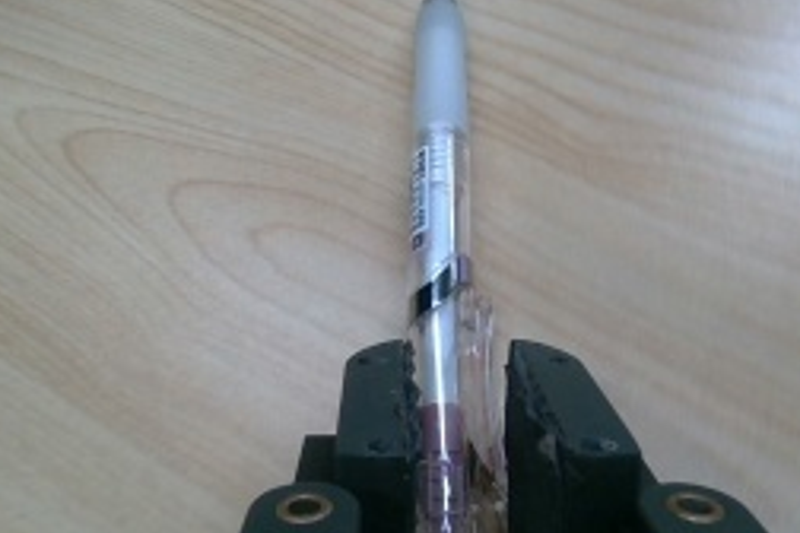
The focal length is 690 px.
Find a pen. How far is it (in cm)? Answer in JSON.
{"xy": [461, 474], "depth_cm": 8.9}
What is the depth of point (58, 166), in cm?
14.6
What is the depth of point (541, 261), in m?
0.132
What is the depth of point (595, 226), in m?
0.135
